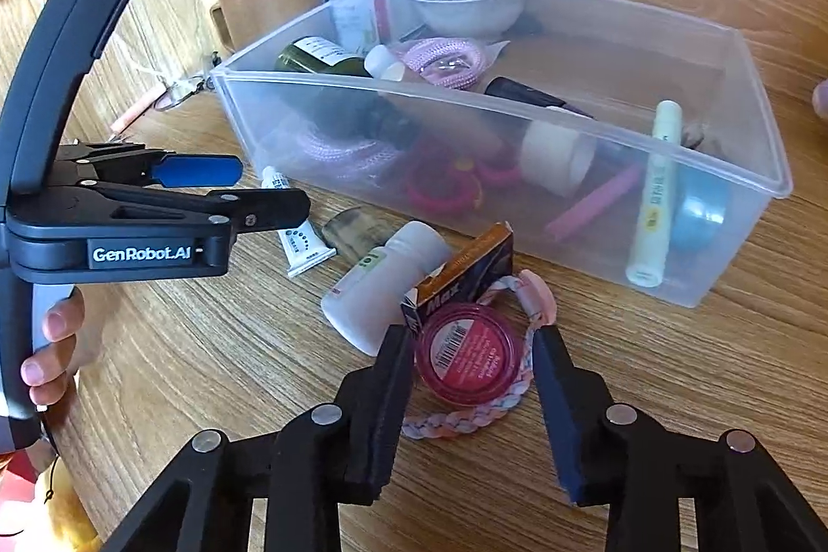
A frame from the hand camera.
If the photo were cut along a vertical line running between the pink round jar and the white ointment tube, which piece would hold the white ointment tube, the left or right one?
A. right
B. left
B. left
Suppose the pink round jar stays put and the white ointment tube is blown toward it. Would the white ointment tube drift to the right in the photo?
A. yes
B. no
A. yes
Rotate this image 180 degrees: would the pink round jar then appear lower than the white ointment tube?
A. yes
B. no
B. no
